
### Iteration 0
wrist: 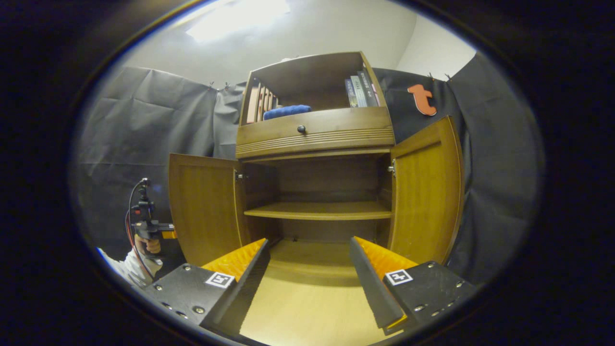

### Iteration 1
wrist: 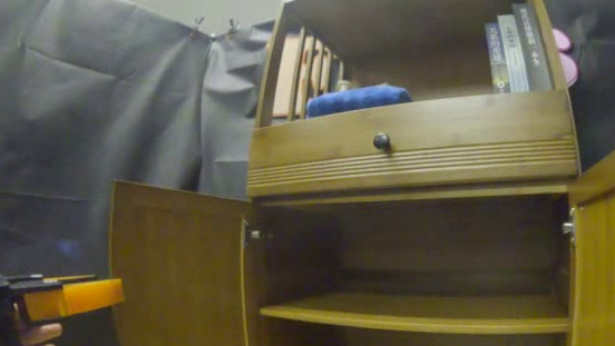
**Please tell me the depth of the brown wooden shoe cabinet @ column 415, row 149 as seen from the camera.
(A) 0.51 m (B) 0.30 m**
A

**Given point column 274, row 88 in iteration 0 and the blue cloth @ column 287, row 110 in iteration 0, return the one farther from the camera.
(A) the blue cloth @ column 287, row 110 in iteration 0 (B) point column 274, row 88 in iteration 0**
B

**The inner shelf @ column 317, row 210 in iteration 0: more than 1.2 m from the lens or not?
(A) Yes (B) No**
B

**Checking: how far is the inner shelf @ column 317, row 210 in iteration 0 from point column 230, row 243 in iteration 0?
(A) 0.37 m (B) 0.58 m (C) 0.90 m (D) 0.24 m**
A

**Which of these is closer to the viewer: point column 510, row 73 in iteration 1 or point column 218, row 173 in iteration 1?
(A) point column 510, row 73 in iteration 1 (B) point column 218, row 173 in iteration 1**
A

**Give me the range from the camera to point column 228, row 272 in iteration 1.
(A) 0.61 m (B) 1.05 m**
A

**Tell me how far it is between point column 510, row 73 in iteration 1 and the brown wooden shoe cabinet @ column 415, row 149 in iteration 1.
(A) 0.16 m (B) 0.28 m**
B

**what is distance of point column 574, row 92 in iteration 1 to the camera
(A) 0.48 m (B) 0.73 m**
B

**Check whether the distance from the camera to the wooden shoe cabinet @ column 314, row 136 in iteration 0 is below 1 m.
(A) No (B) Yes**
B

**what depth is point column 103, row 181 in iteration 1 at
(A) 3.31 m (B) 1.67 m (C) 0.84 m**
C

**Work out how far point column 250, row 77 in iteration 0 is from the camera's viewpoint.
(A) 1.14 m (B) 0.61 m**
B

